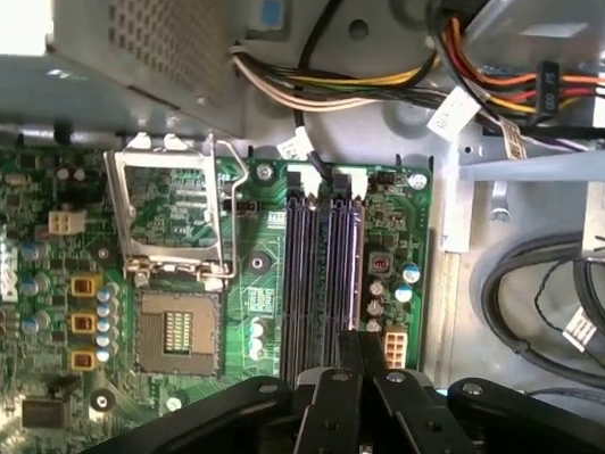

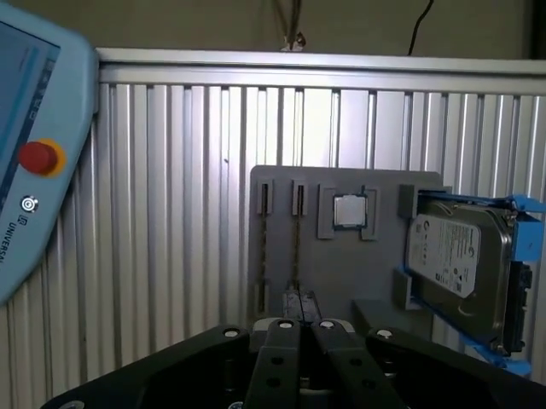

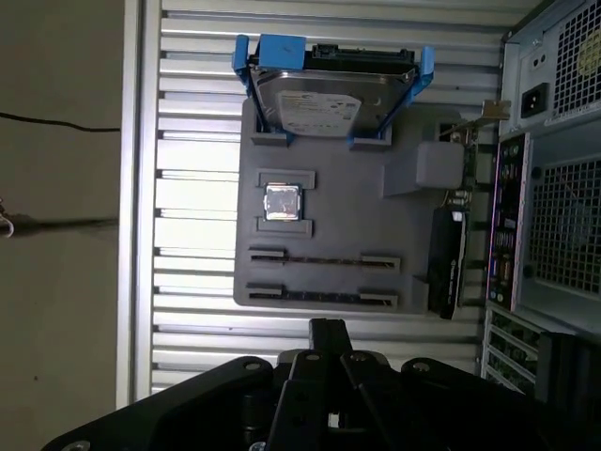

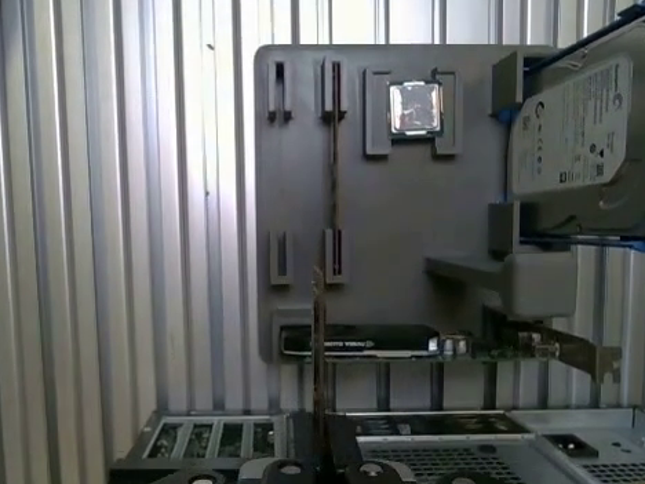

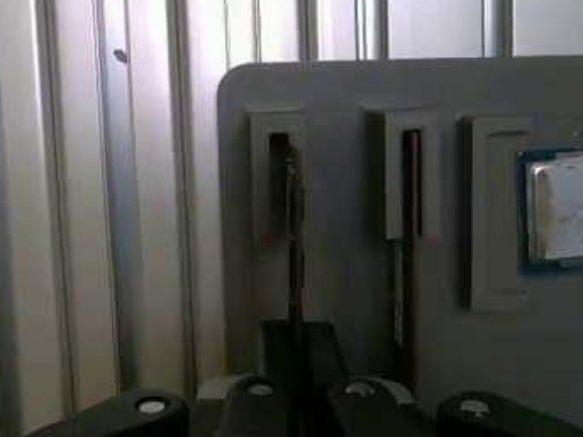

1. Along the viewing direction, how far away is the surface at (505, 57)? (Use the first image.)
The scene depth at the surface at (505, 57) is 17.7 cm.
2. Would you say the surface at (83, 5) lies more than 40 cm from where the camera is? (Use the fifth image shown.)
No.
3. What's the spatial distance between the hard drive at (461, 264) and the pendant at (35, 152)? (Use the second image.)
The Euclidean distance from the hard drive at (461, 264) to the pendant at (35, 152) measures 38.6 cm.
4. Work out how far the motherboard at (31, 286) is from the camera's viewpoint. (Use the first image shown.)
The distance between the lens and the motherboard at (31, 286) is 21.6 cm.
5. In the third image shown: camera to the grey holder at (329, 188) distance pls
The distance between the camera and the grey holder at (329, 188) comes out to 36.5 cm.
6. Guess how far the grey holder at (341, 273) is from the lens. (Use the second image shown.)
The scene depth at the grey holder at (341, 273) is 36.9 cm.
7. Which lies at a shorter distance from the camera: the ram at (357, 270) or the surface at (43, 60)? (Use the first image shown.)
Comparing how far the ram at (357, 270) and the surface at (43, 60) are from the camera, the nearer is the surface at (43, 60).
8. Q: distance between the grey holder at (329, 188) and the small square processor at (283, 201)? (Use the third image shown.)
The straight-line distance between the grey holder at (329, 188) and the small square processor at (283, 201) is 4.8 cm.
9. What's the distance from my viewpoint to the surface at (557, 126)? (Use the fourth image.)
The surface at (557, 126) is at a depth of 32.4 cm.
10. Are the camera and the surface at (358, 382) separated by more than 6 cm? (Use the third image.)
Yes.
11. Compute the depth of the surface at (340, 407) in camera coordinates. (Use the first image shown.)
The distance between the lens and the surface at (340, 407) is 9.9 cm.
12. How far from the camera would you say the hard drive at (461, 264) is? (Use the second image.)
The hard drive at (461, 264) has a depth from the camera of 26.7 cm.
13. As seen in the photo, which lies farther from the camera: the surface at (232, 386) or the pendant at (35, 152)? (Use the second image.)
For the surface at (232, 386) versus the pendant at (35, 152), the deeper object is the pendant at (35, 152).
